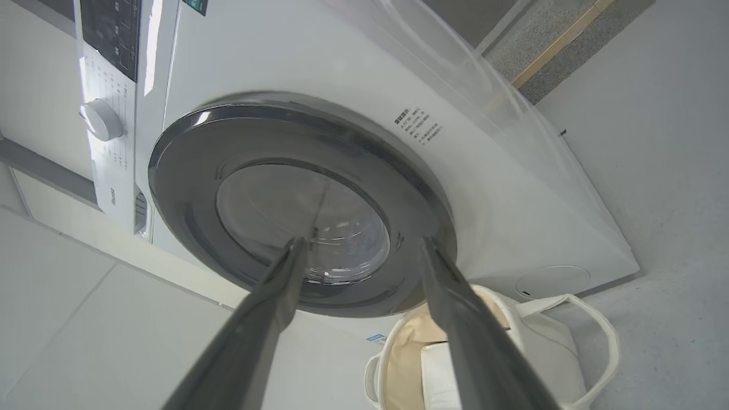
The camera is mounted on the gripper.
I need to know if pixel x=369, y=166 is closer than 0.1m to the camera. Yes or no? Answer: No.
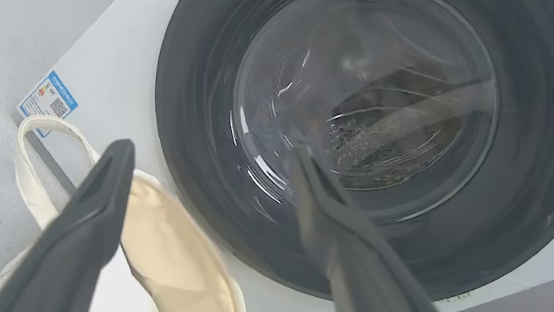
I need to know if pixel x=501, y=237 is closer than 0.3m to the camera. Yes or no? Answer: No.
